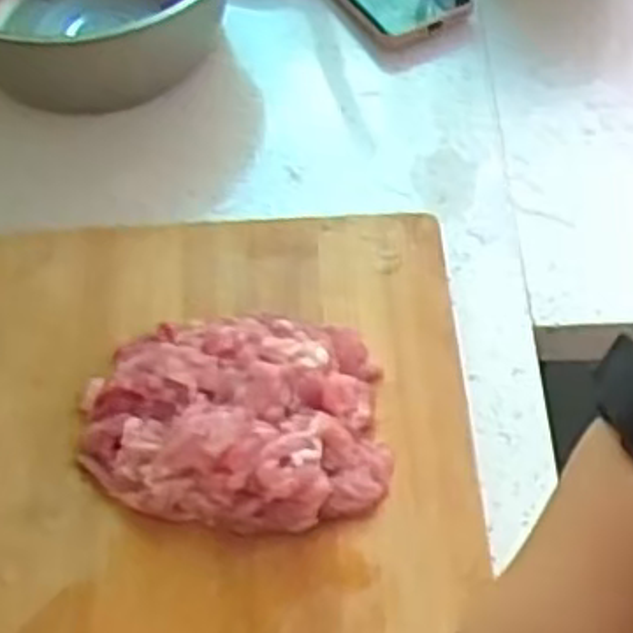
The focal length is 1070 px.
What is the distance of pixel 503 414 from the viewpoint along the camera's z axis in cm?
60.3

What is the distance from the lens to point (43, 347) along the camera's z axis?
596mm

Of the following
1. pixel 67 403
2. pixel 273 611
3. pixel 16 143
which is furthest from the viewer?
pixel 16 143

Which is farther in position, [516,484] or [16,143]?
[16,143]

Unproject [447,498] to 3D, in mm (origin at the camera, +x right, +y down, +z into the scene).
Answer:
(66, 91, 545)

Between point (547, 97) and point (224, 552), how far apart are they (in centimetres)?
38.7

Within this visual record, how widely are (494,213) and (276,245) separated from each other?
145 mm

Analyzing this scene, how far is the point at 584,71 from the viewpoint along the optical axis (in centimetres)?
73.7

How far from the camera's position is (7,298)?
61.1 cm

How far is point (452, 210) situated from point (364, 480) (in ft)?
0.689

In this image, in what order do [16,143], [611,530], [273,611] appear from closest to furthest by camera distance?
[611,530] < [273,611] < [16,143]

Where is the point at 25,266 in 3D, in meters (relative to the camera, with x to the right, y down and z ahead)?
(-0.169, -0.029, 0.621)

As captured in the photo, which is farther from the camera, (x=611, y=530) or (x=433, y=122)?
(x=433, y=122)

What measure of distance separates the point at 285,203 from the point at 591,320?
204 mm

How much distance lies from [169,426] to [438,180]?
0.862 ft

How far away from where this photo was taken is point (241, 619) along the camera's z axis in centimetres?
51.2

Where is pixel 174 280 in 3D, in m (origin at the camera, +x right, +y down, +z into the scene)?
(-0.082, -0.021, 0.621)

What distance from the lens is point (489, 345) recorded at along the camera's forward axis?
622mm

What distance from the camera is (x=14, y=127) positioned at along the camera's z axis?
707mm

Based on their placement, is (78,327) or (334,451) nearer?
(334,451)

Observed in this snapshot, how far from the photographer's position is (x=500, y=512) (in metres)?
0.569

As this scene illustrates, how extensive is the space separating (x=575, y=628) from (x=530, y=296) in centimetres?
33.5

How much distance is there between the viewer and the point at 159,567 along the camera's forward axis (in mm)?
527
